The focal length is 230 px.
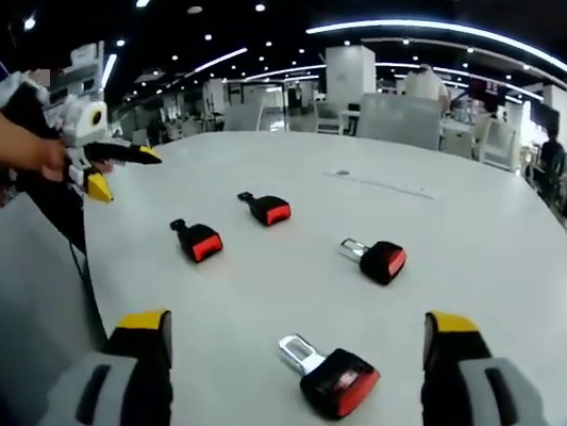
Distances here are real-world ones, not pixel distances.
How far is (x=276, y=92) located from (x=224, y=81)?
161.4 centimetres

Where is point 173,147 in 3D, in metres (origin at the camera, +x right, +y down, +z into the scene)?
(-0.715, -0.428, 1.299)

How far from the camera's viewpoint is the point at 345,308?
0.213 meters

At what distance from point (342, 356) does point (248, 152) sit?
0.832m

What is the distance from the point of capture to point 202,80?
5.691m

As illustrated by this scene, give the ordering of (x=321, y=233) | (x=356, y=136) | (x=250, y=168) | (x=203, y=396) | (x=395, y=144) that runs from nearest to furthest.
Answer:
(x=203, y=396) → (x=321, y=233) → (x=250, y=168) → (x=395, y=144) → (x=356, y=136)

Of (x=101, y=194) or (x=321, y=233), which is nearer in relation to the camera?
(x=101, y=194)

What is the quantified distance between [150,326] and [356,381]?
139mm

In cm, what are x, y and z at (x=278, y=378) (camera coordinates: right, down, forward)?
(-0.5, 13.8, 15.0)

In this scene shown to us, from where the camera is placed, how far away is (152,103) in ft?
17.692

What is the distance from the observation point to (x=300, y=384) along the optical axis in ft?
0.429

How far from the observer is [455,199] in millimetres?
413

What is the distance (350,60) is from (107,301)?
542.2 centimetres

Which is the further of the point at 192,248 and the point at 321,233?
the point at 321,233

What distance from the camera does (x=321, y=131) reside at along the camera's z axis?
3133 millimetres

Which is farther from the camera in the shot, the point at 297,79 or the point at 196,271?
the point at 297,79

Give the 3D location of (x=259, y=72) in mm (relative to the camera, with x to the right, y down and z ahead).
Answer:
(-777, -4352, 5987)

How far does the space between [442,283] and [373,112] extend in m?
1.043

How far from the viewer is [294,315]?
21.1 cm

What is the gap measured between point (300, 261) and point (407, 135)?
0.954 meters

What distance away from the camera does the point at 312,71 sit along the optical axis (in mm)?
5457

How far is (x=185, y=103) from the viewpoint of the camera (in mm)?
5787

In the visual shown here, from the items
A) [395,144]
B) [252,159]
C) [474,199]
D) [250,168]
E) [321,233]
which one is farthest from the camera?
[395,144]
